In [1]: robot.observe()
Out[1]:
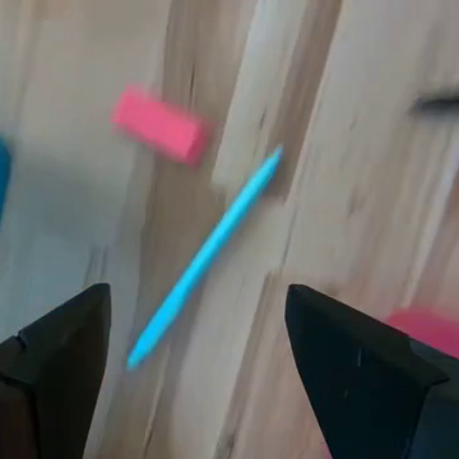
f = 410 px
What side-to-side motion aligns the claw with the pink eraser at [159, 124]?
It comes to 0.015 m to the left.
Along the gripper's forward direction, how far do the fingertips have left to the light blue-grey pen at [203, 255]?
It's 0.116 m.
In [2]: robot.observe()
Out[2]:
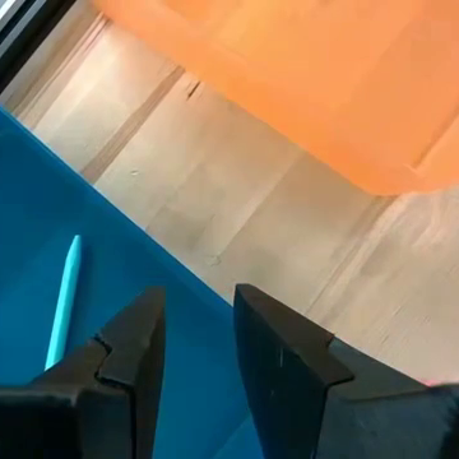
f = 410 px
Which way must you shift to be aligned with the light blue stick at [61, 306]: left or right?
Left, that's it.
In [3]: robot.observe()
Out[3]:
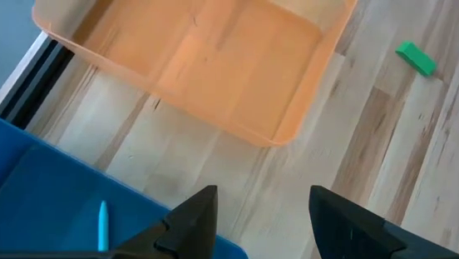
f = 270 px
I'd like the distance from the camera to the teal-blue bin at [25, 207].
The teal-blue bin at [25, 207] sits about 0.265 m away.
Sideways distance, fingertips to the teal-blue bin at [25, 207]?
Just about 0.227 m to the left.
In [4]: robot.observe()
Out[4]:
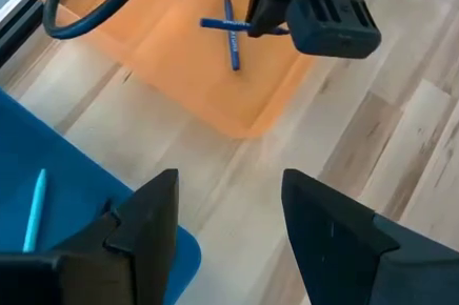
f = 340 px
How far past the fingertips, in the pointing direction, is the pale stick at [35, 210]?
Estimated 0.159 m.
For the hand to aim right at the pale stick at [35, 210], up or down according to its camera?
It's down.
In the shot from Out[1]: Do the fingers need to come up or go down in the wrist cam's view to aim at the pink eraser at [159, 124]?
In the picture, up.
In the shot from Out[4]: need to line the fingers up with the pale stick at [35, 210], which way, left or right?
Left, I think.
